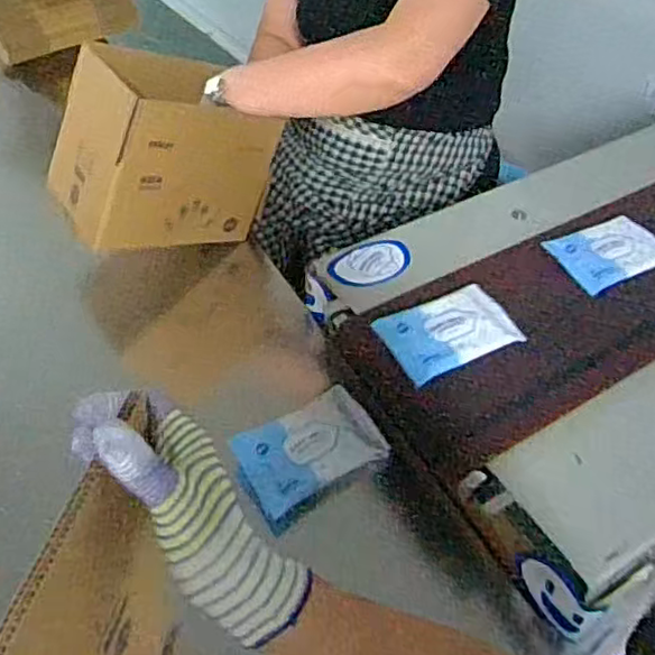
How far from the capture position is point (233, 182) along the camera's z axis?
3.069ft

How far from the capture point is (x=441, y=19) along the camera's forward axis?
80.1cm

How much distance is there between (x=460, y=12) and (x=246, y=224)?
1.360 ft

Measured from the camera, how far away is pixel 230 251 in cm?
103.2

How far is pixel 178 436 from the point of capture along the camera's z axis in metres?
0.453

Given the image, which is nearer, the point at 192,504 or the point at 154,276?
the point at 192,504

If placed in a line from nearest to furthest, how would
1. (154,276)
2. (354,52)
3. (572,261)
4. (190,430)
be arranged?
(190,430)
(354,52)
(572,261)
(154,276)

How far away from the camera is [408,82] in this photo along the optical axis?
81.6 centimetres

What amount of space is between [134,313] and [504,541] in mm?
590

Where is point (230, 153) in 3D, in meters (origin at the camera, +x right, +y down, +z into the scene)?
(-0.128, -0.231, 0.904)

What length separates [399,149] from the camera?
1145mm

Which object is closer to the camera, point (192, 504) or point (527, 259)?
point (192, 504)

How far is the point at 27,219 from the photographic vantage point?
184.7 cm

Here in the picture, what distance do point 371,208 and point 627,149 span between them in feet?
1.879

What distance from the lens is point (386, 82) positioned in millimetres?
809

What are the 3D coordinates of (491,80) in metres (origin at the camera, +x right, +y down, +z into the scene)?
(0.285, -0.426, 1.162)

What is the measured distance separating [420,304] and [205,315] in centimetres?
36.4

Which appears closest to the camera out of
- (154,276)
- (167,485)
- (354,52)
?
(167,485)

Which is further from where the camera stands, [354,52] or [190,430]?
[354,52]

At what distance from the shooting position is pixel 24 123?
1.633 meters

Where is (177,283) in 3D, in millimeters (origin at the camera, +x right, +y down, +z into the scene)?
(-218, -68, 1032)

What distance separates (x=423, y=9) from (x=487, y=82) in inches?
15.25

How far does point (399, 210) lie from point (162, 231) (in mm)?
430
